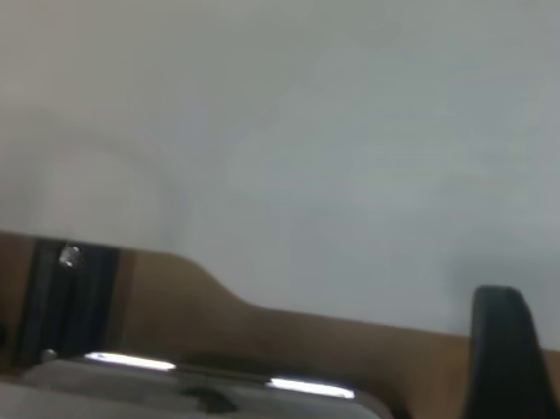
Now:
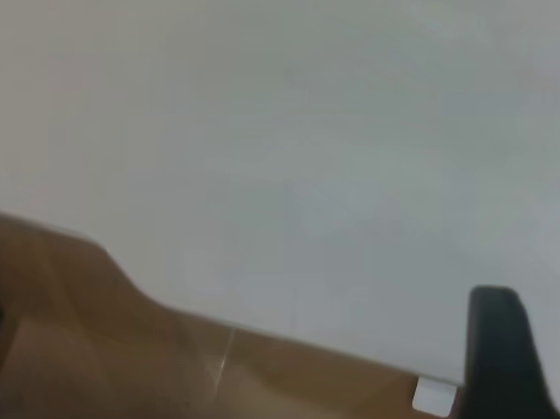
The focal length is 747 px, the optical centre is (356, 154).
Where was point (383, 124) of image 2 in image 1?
[417, 120]
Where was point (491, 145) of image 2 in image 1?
[519, 125]
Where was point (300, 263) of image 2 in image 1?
[361, 257]
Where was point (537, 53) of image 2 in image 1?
[554, 28]
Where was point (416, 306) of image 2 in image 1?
[466, 281]
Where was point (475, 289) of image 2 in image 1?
[516, 263]
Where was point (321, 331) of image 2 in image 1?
[387, 312]
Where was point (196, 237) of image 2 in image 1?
[269, 246]
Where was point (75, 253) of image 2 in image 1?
[173, 273]
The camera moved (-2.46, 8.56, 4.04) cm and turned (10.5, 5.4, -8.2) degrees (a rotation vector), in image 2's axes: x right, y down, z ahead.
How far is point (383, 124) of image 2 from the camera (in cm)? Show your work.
In image 1: (417, 120)
Lens distortion: small
Corrected for the turn = (417, 120) rotated by (-10.5, -5.4, 8.2) degrees = (341, 261)
Parallax in y = 261 - 124 = 137 px
Pixels from centre = 261 - 154 = 107 px
Depth = (focal length × move down - pixels from centre × move ahead) / parallax = (747 × 8.56 - 107 × 4.04) / 137 = (6394.32 - 432.28) / 137 = 5962.04 / 137 = 43.5 cm
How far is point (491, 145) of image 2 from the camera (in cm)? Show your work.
In image 1: (519, 125)
Lens distortion: small
Corrected for the turn = (519, 125) rotated by (-10.5, -5.4, 8.2) degrees = (441, 280)
Parallax in y = 280 - 145 = 135 px
Pixels from centre = 280 - 154 = 126 px
Depth = (focal length × move down - pixels from centre × move ahead) / parallax = (747 × 8.56 - 126 × 4.04) / 135 = (6394.32 - 509.04) / 135 = 5885.28 / 135 = 43.6 cm
